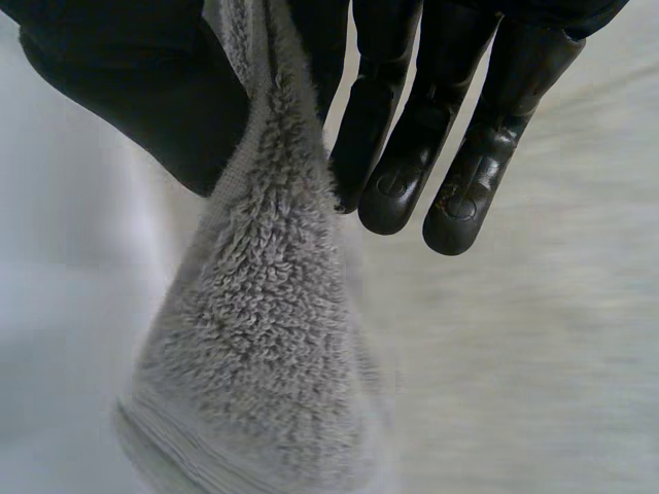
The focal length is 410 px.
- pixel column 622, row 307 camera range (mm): 556
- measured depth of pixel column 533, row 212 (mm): 601
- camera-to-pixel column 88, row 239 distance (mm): 500
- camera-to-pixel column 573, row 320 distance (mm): 565
